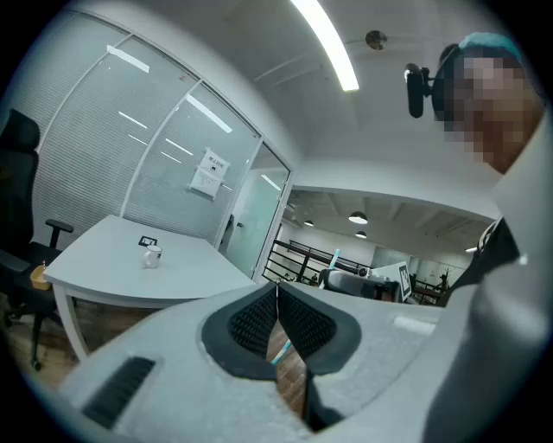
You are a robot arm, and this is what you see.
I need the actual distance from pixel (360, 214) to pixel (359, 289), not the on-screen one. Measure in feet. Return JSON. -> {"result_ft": 11.9}
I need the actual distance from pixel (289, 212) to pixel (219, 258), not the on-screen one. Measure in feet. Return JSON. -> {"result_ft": 15.0}
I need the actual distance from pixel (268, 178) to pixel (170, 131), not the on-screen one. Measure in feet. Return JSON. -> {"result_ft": 5.1}
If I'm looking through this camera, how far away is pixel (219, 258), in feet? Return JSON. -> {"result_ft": 3.3}
